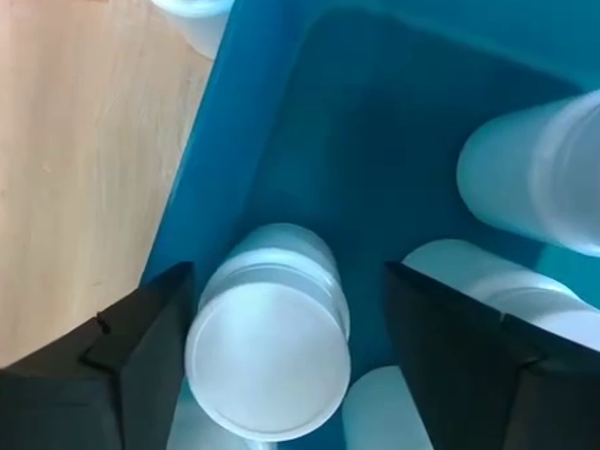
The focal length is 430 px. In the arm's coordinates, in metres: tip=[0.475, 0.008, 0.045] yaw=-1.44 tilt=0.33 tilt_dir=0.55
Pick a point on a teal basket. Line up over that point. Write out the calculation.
Teal basket: pixel (367, 68)
Spot straight below the gripper: (297, 283)
Offset right in the picture ≈ 0.022 m
Offset up in the picture ≈ 0.068 m
Picture right, in the arm's axes = (cos(yaw), sin(yaw)) = (cos(-1.44), sin(-1.44)) = (0.130, -0.991)
Picture up, in the arm's axes = (-sin(yaw), cos(yaw)) = (0.991, 0.130)
Move = offset right * picture right + offset up * picture up = 0.022 * (0.130, -0.991) + 0.068 * (0.991, 0.130) = (0.070, -0.013) m
Target = tip + move = (0.475, 0.008) + (0.070, -0.013) = (0.545, -0.005) m
Length of the move = sqrt(0.070^2 + (-0.013)^2) = 0.071 m
Lined up before moving (within 0.02 m)? 0.071 >= 0.02, so no
